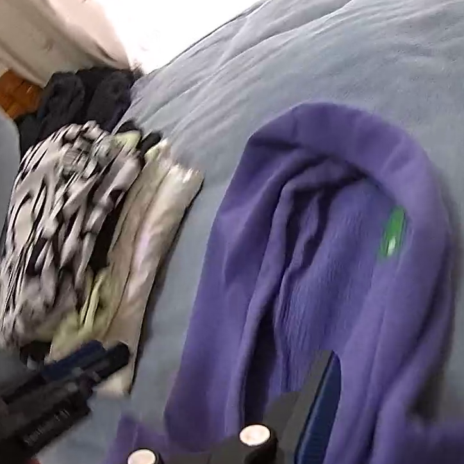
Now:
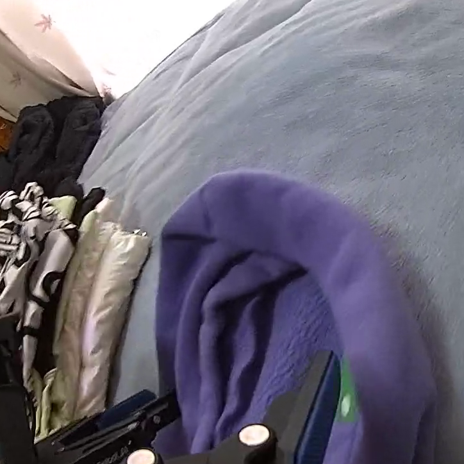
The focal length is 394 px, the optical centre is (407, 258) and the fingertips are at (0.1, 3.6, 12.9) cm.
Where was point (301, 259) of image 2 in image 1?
[362, 164]
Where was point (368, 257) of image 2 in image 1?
[415, 153]
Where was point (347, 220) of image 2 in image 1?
[401, 133]
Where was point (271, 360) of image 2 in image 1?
[331, 233]
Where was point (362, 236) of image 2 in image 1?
[411, 142]
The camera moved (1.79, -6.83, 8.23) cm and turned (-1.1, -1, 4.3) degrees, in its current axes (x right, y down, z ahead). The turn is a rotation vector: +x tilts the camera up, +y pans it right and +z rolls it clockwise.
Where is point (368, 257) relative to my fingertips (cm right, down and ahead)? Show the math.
Same point in image 1: (415, 153)
Lens distortion: small
Without the rotation = (415, 153) rotated by (1.1, 1, -4.3) degrees = (414, 144)
Shift in y = 144 - 257 = -113 px
Pixels from centre = 144 - 258 = -114 px
Depth = (focal length * move down - pixels from centre * move ahead) / shift = (394 * (-6.83) - (-114) * 8.23) / (-113) = (-2691.02 - (-938.22)) / (-113) = -1752.8 / (-113) = 15.5 cm
Right of the camera = (x - centre x) * depth / focal length = (368 - 407) * 15.5 / 394 = -1.5 cm
Down from the camera = (y - centre y) * depth / focal length = (257 - 258) * 15.5 / 394 = 0.0 cm
From the fingertips = (right, down, depth) - fingertips = (-1.5, 0.0, 15.5) - (0.1, 3.6, 12.9) = (-1.6, -3.6, 2.6) cm
Between the fingers? no
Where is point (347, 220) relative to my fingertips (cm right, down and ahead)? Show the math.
Same point in image 1: (401, 133)
Lens distortion: small
Without the rotation = (401, 133) rotated by (1.1, 1, -4.3) degrees = (398, 125)
Shift in y = 125 - 220 = -95 px
Pixels from centre = 125 - 258 = -133 px
Depth = (focal length * move down - pixels from centre * move ahead) / shift = (394 * (-6.83) - (-133) * 8.23) / (-95) = (-2691.02 - (-1094.59)) / (-95) = -1596.43 / (-95) = 16.8 cm
Right of the camera = (x - centre x) * depth / focal length = (347 - 407) * 16.8 / 394 = -2.6 cm
Down from the camera = (y - centre y) * depth / focal length = (220 - 258) * 16.8 / 394 = -1.6 cm
From the fingertips = (right, down, depth) - fingertips = (-2.6, -1.6, 16.8) - (0.1, 3.6, 12.9) = (-2.7, -5.2, 3.9) cm
Between the fingers? no
